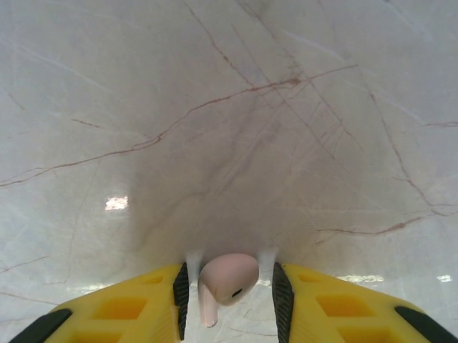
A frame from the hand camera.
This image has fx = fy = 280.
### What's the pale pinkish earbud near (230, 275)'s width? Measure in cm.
Close to 1.5 centimetres.

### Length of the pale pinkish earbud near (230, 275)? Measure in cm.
Roughly 2.3 centimetres.

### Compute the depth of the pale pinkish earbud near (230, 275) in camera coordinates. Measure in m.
About 0.083 metres.

